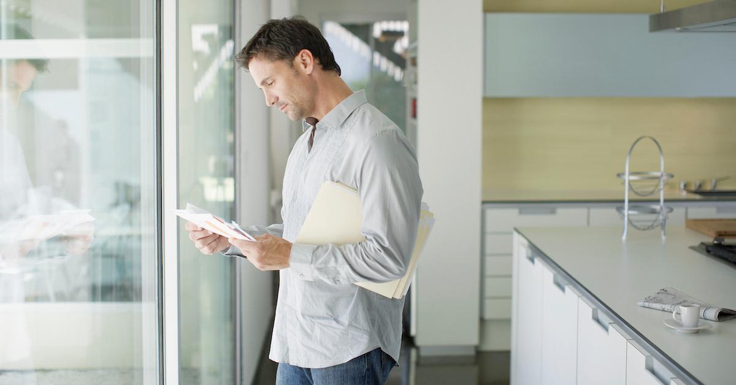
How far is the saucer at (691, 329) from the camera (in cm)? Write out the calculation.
Edges: (663, 323), (712, 327)
Physical size ≈ 12.1 cm
Apparent size = √((712 − 663)² + (327 − 323)²) = 49 px
Focal length ≈ 720 px
Distance = focal length × physical size ÷ apparent size = 720 × 12.1 ÷ 49 = 177.8 cm
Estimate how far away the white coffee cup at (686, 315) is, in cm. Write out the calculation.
Edges: (673, 315), (699, 315)
Physical size ≈ 6.5 cm
Apparent size = 699 − 673 = 26 px
Distance = focal length × physical size ÷ apparent size = 720 × 6.5 ÷ 26 = 180.0 cm
